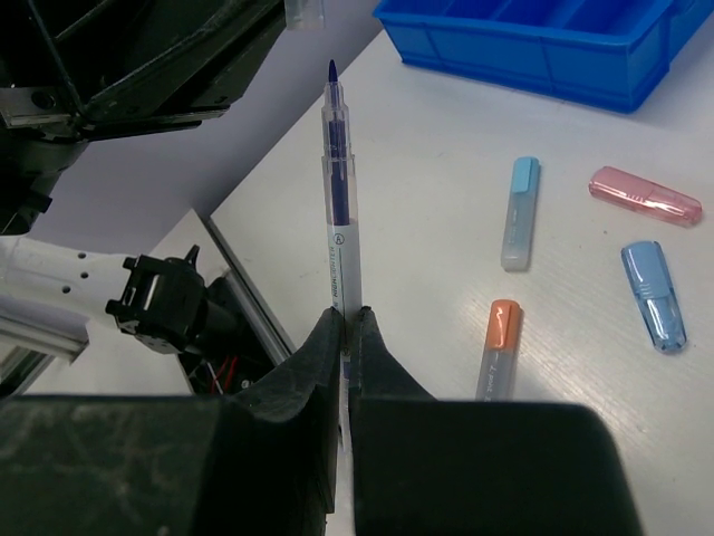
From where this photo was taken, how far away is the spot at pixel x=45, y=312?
26.8in.

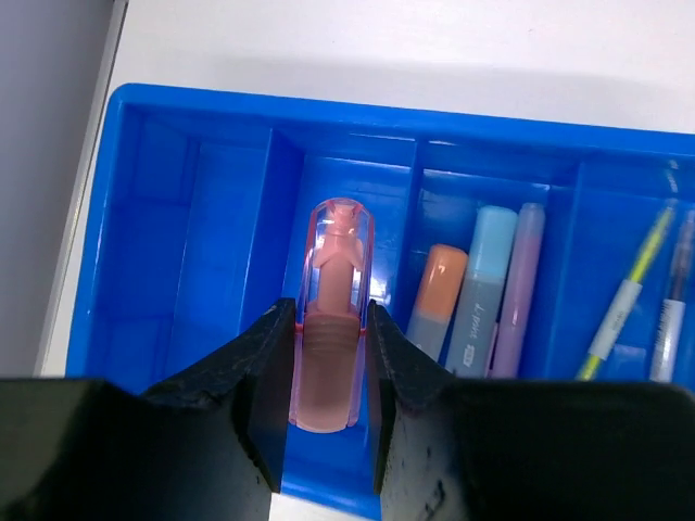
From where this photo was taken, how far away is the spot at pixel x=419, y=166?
9.8in.

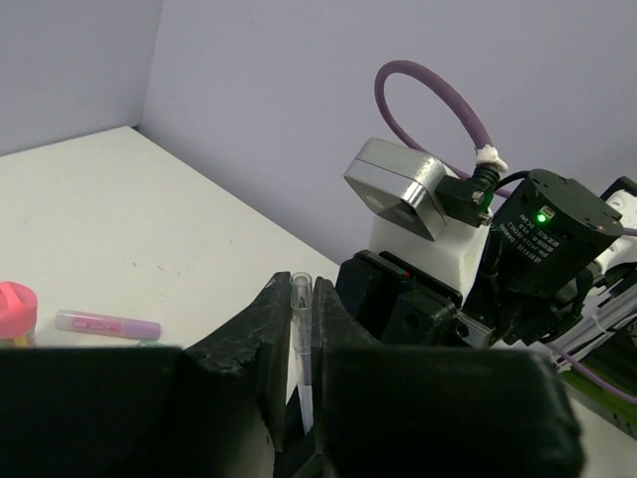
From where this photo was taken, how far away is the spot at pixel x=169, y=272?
23.5in.

